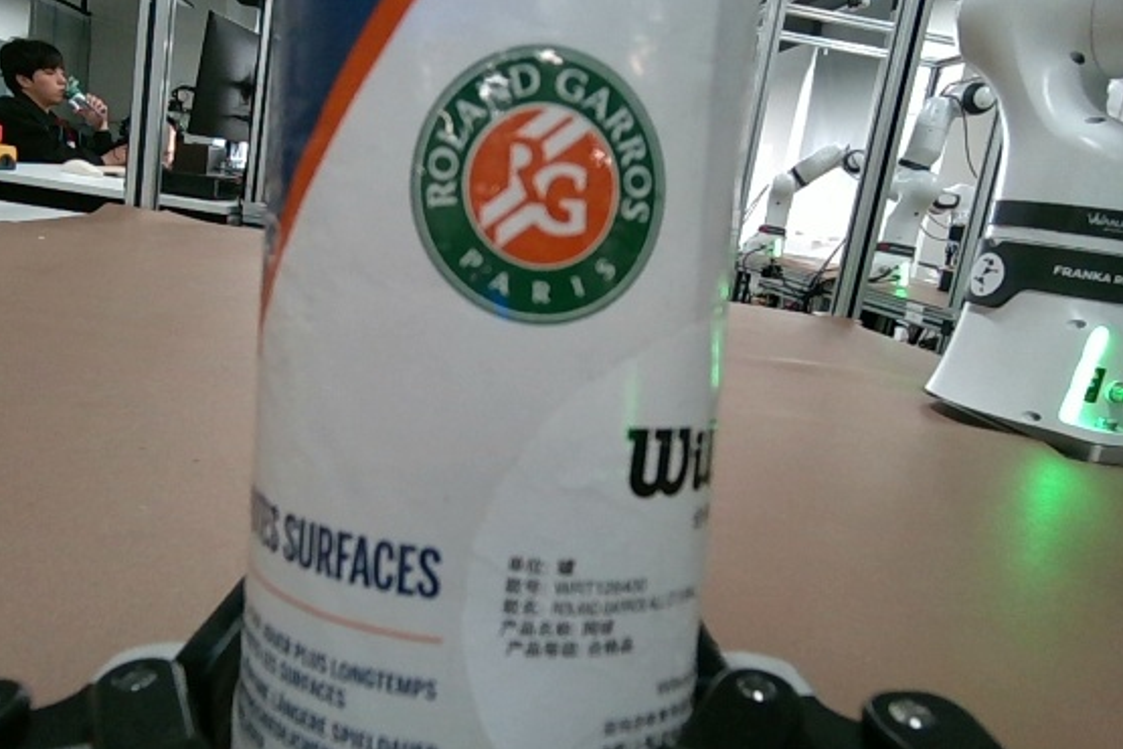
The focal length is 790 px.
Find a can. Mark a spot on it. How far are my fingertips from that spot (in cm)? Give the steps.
Where the fingertips would meet: pixel (464, 625), depth ~ 16.4 cm
Can: pixel (514, 21), depth ~ 8.8 cm
Forward = object depth - fingertip depth = 8.8 - 16.4 = -7.6 cm
Right of the fingertips ~ 1.0 cm
Down from the fingertips ~ -9.7 cm
Total distance = sqrt(forward**2 + right**2 + down**2) = sqrt((-7.6)**2 + 1.0**2 + (-9.7)**2) = 12.4 cm
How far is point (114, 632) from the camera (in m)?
0.203
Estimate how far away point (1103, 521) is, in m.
0.434
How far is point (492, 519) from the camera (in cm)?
9.2
